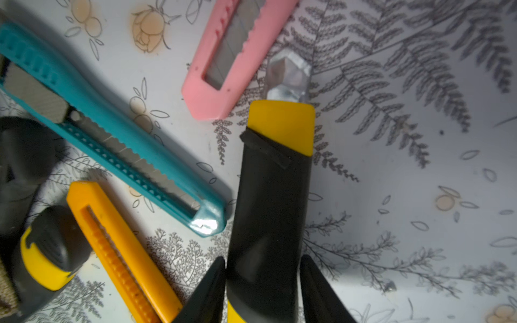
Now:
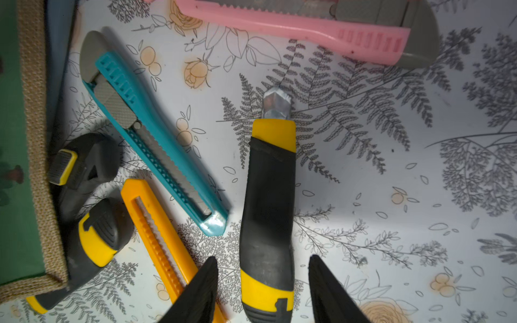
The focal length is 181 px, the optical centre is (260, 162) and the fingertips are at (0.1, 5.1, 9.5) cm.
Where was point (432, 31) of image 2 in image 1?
out of view
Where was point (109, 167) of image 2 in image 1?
[31, 165]
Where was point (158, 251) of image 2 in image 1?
[121, 273]
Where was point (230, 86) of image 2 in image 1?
[197, 45]
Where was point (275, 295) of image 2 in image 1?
out of view
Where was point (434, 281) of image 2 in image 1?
[492, 315]
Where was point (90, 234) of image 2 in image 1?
[32, 252]
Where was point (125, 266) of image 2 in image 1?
[90, 286]
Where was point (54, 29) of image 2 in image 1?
out of view
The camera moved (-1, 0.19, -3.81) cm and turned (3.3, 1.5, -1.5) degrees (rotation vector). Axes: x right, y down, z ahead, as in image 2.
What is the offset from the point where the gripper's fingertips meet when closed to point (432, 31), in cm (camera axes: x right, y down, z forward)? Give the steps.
Match in image 1: out of view, so can't triangulate
Depth by eye ~ 9.7 cm
Right of the camera ~ 9.2 cm
Down from the camera ~ -6.6 cm
Offset = (right, down, depth) - fingertips = (9.2, -6.6, 9.7) - (0.1, 5.1, 9.5) = (9.1, -11.7, 0.2) cm
Would the fingertips close on that exact spot? no
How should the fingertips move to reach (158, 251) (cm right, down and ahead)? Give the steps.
Match in image 1: (121, 273)
Lens distortion: small
Corrected for the turn = (121, 273) rotated by (-3.3, -1.5, 1.5) degrees = (105, 286)
Parallax in x = 105 - 158 = -53 px
Pixels from centre = 105 - 260 = -155 px
Depth = (focal length * move right - pixels from centre * move ahead) / parallax = (181 * (-1) - (-155) * (-3.81)) / (-53) = (-181 - 590.55) / (-53) = -771.55 / (-53) = 14.6 cm
Right of the camera ~ -8.3 cm
Down from the camera ~ 6.7 cm
Offset = (right, down, depth) - fingertips = (-8.3, 6.7, 14.6) - (0.1, 5.1, 9.5) = (-8.4, 1.6, 5.1) cm
Would the fingertips close on that exact spot? no
